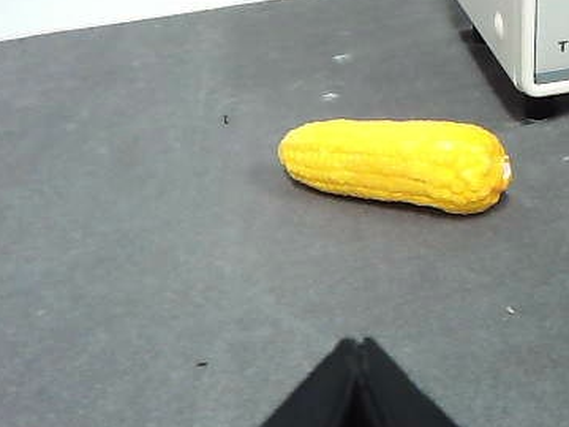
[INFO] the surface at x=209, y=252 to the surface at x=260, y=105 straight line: 180 millimeters
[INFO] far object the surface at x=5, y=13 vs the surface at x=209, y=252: The surface at x=5, y=13
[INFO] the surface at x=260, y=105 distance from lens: 522 millimeters
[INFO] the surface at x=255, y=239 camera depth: 376 millimeters
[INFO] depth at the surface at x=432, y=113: 465 millimeters
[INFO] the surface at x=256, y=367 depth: 296 millimeters
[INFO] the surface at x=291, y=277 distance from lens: 342 millimeters
